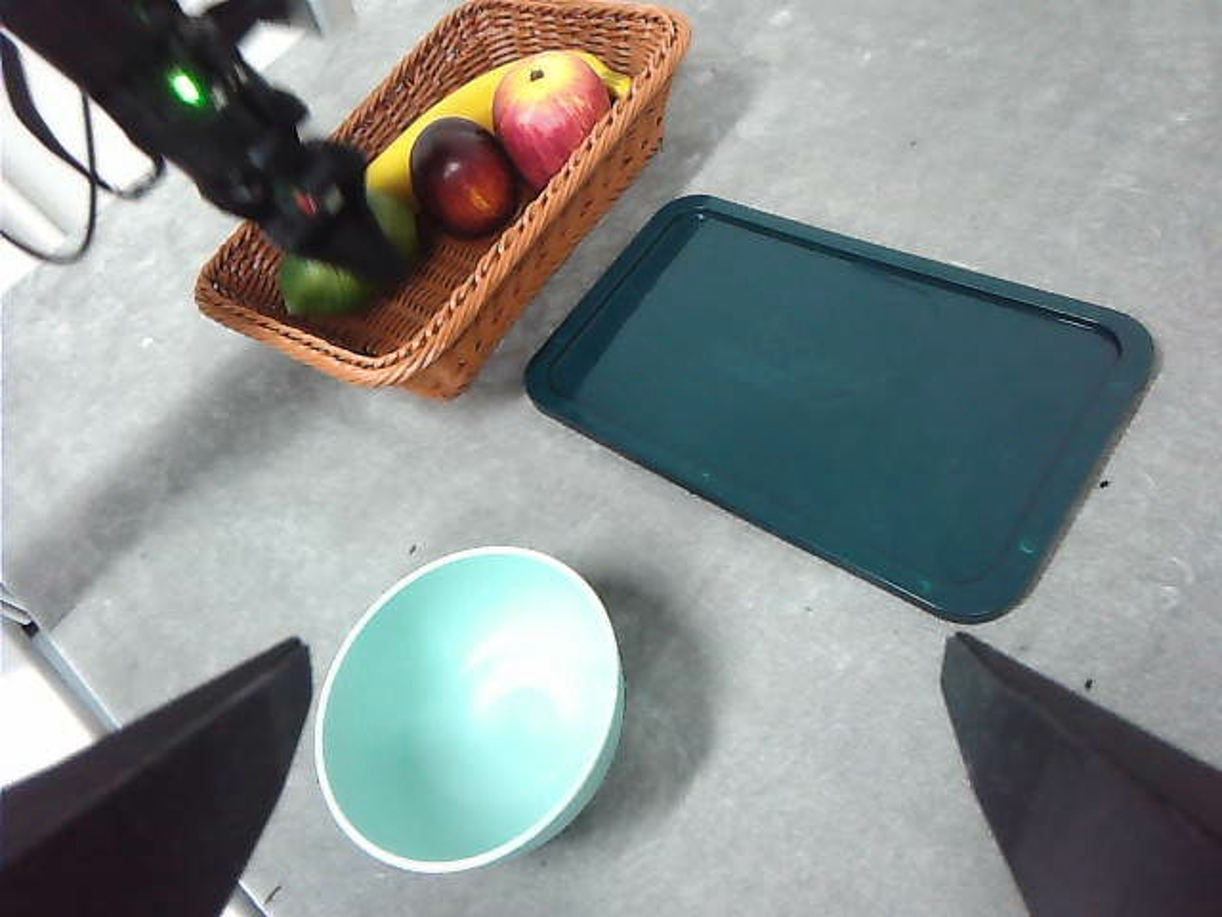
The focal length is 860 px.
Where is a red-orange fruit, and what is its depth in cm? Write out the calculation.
Pixel: (548, 111)
Edge pixels: (507, 147), (589, 65)
Size in the image = sqrt((589 - 507)**2 + (147 - 65)**2) = 116 px
True size ~ 6.6 cm
Distance = focal length * true size / size in the image = 860 * 6.6 / 116 = 48.9 cm
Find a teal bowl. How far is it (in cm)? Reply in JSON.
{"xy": [474, 707], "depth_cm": 37.3}
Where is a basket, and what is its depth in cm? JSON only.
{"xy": [501, 277], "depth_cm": 43.6}
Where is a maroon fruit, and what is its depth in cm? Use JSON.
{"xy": [463, 172], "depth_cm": 49.1}
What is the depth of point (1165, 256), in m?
0.398
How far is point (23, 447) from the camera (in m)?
0.574
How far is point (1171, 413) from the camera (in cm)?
35.7
